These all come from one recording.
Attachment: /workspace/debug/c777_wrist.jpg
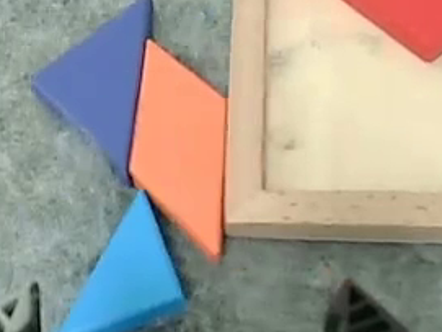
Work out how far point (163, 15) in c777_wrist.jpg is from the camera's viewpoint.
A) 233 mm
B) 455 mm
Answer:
A) 233 mm
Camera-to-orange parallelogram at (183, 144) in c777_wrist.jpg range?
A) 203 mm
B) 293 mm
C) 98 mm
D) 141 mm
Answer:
A) 203 mm
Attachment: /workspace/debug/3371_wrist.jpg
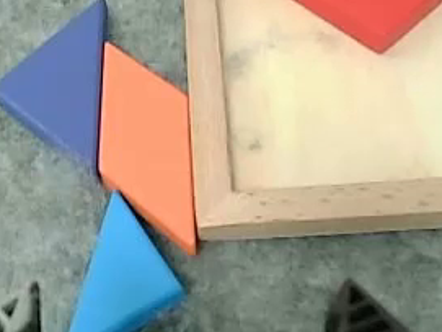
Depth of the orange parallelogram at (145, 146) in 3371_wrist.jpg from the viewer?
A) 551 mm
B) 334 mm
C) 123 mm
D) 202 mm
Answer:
D) 202 mm
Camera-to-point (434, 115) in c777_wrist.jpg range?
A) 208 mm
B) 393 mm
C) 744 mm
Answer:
A) 208 mm
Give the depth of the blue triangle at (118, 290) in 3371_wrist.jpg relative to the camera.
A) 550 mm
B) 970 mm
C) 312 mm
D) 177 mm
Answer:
D) 177 mm
